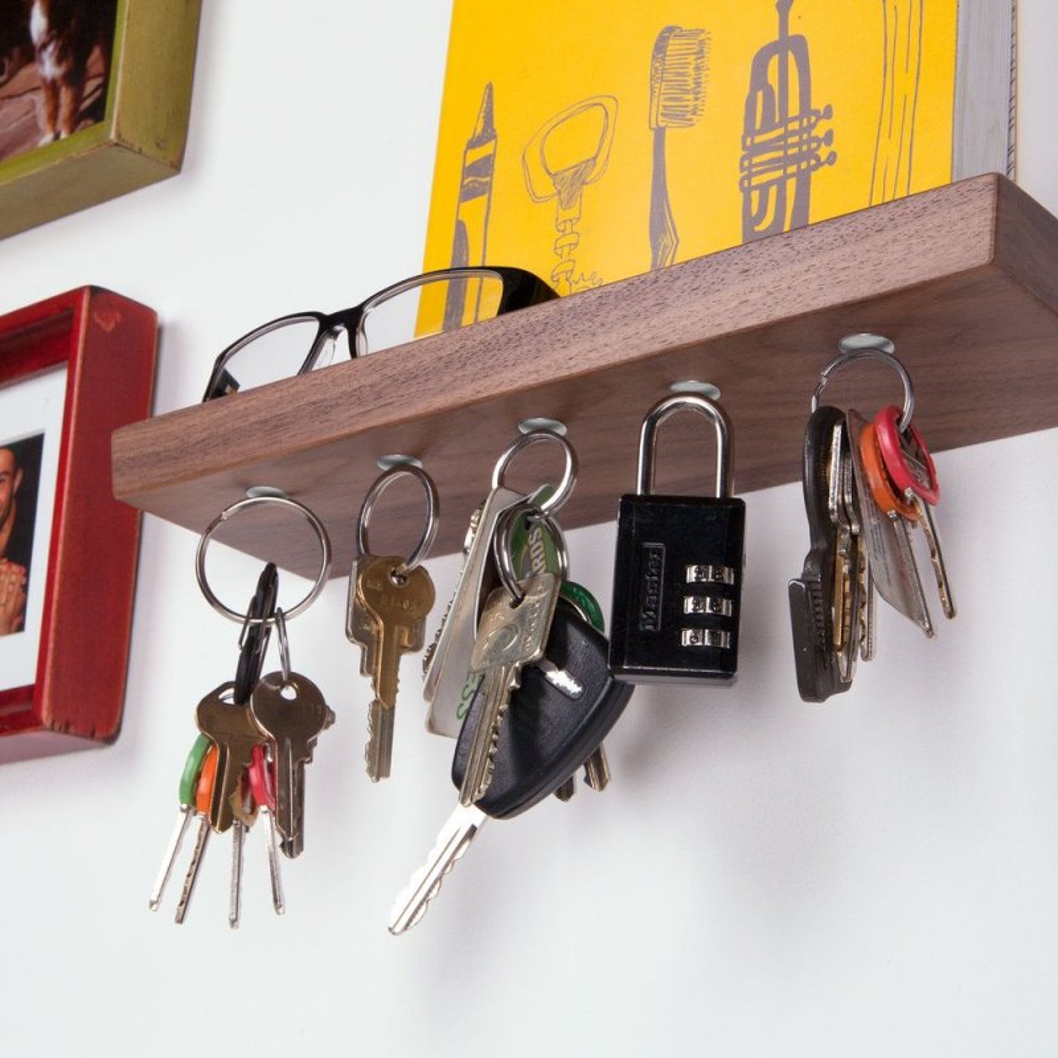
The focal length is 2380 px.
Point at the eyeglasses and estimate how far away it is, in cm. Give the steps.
Pixel: (372, 323)
Edge pixels: (213, 370), (541, 281)
Apparent span = sqrt((541 - 213)^2 + (370 - 281)^2) = 340 px
Physical span ≈ 9.6 cm
Distance = focal length * physical span / apparent span = 2380 * 9.6 / 340 = 67.2 cm
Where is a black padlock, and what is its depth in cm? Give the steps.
Pixel: (679, 568)
Edge pixels: (671, 681), (692, 393)
Apparent span = sqrt((692 - 671)^2 + (681 - 393)^2) = 289 px
Physical span ≈ 6.6 cm
Distance = focal length * physical span / apparent span = 2380 * 6.6 / 289 = 54.4 cm
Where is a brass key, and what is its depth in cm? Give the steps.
Pixel: (389, 640)
Edge pixels: (376, 780), (394, 556)
Apparent span = sqrt((394 - 376)^2 + (780 - 556)^2) = 225 px
Physical span ≈ 5.9 cm
Distance = focal length * physical span / apparent span = 2380 * 5.9 / 225 = 62.4 cm
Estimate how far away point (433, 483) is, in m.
0.63
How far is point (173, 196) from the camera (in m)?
0.81
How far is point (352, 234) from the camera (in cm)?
75.2
